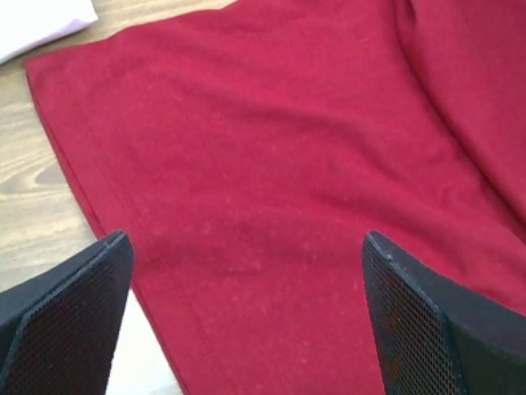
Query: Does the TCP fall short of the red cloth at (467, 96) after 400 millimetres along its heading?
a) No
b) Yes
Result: a)
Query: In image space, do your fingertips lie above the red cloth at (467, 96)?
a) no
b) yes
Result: a)
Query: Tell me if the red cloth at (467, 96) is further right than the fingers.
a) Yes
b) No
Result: a)
